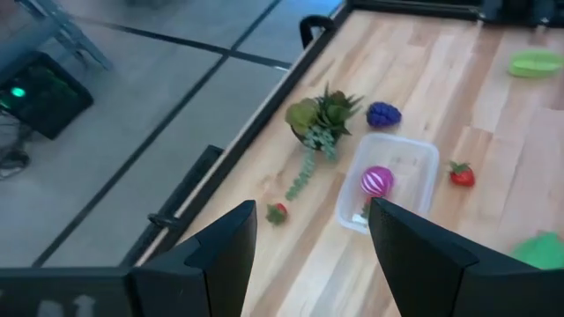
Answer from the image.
### If you traced a finger across the picture starting from its right side, would it hit the strawberry at (x=461, y=173) after the pink ball?
no

### Slicing the image top to bottom at a point between the strawberry at (x=461, y=173) and the pink ball, would the strawberry at (x=461, y=173) be in the left or right half?
right

